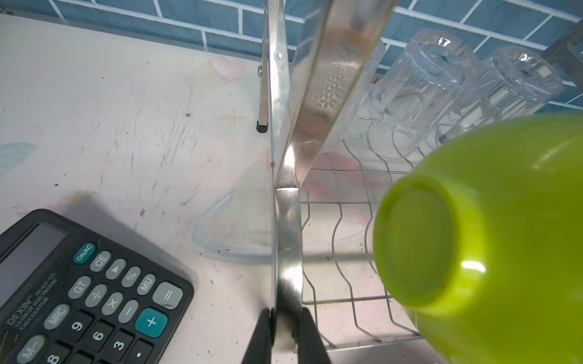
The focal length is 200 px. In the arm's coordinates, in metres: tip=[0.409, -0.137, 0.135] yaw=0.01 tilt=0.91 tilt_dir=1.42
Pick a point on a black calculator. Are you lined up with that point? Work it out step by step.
Black calculator: at (92, 304)
Going straight down, the gripper lands at: (282, 317)
Error right in the image ≈ -0.135 m
Error up in the image ≈ 0.005 m
Image right, in the arm's axes = (cos(yaw), sin(yaw)) = (cos(0.01), sin(0.01)) = (1.000, 0.010)
Image up, in the arm's axes = (-sin(yaw), cos(yaw)) = (-0.010, 1.000)
Move = error right * image right + error up * image up = -0.135 * (1.000, 0.010) + 0.005 * (-0.010, 1.000) = (-0.135, 0.004) m
Target = tip + move = (0.409, -0.137) + (-0.135, 0.004) = (0.274, -0.133) m
Length of the move = sqrt((-0.135)^2 + 0.004^2) = 0.135 m
Lined up (within 0.02 m)? 0.135 >= 0.02, so no
